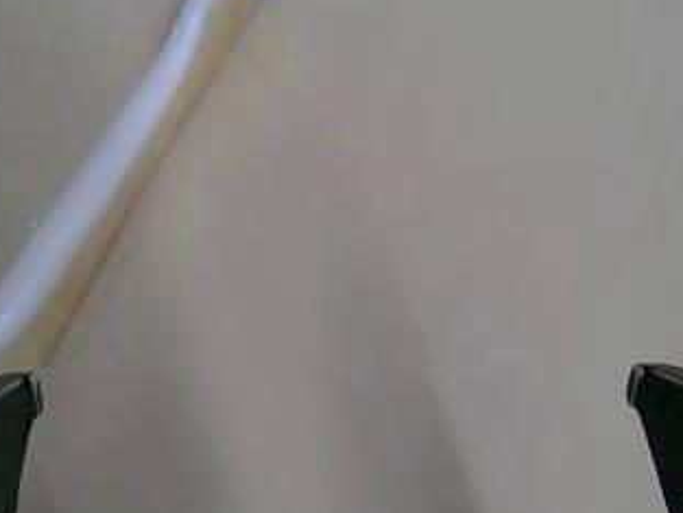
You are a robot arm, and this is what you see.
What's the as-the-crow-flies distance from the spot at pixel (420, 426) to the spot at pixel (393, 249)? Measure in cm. Around 3.4 centimeters.
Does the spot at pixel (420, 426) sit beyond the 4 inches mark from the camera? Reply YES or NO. YES.
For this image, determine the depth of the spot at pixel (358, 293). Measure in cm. Around 15.9 centimeters.
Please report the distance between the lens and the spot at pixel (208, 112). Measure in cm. Around 16.9 centimeters.
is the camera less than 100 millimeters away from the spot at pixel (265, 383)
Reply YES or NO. NO.
